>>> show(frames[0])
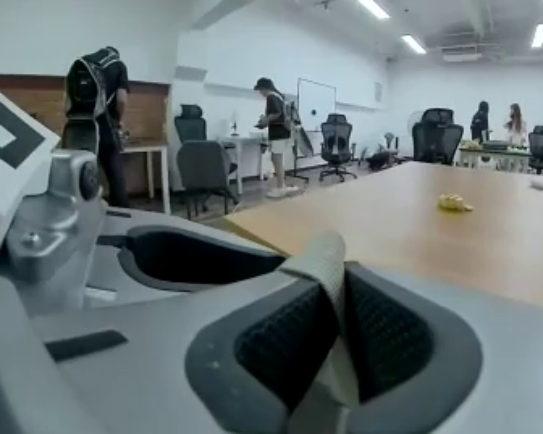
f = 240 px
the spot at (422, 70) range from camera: 4.47 m.
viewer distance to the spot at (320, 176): 4.48 m.
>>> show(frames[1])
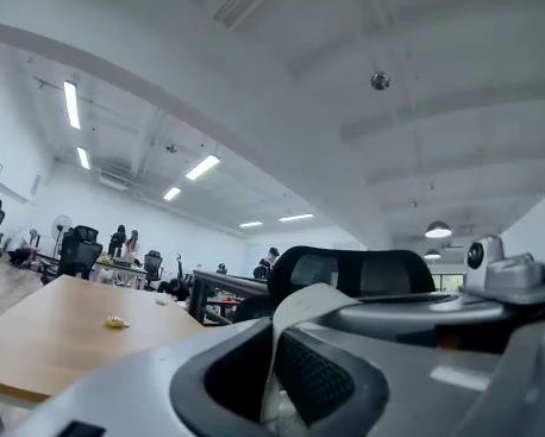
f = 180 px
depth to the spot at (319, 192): 2.48 m.
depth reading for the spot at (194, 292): 1.17 m.
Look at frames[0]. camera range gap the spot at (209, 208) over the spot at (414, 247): 2.78 m.
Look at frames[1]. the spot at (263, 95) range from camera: 1.80 m.
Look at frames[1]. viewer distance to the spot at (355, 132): 3.05 m.
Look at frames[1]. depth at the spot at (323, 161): 2.62 m.
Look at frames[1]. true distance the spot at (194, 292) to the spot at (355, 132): 3.53 m.
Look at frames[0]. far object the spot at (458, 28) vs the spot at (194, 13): The spot at (458, 28).
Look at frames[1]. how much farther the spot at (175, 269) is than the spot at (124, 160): 1.11 m.
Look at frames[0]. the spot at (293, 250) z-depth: 0.45 m.
